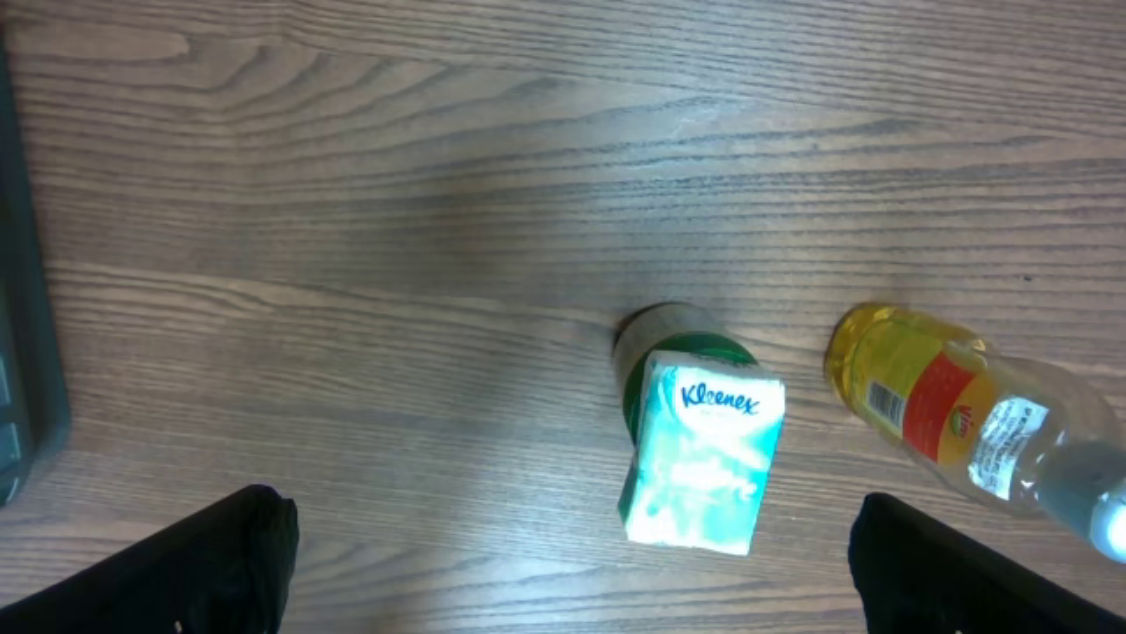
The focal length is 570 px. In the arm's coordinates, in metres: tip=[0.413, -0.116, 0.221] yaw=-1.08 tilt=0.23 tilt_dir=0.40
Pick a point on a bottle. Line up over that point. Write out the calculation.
Bottle: at (994, 416)
Going straight down, the gripper lands at: (554, 286)
Offset right in the picture ≈ 0.163 m
Offset up in the picture ≈ -0.027 m
Picture right, in the arm's axes = (cos(yaw), sin(yaw)) = (cos(-1.08), sin(-1.08)) = (0.471, -0.882)
Picture up, in the arm's axes = (-sin(yaw), cos(yaw)) = (0.882, 0.471)
Move = offset right * picture right + offset up * picture up = 0.163 * (0.471, -0.882) + (-0.027) * (0.882, 0.471) = (0.053, -0.156) m
Target = tip + move = (0.413, -0.116) + (0.053, -0.156) = (0.466, -0.272) m
Length of the move = sqrt(0.053^2 + (-0.156)^2) = 0.165 m
Lined up already (within 0.02 m)? 0.165 >= 0.02, so no
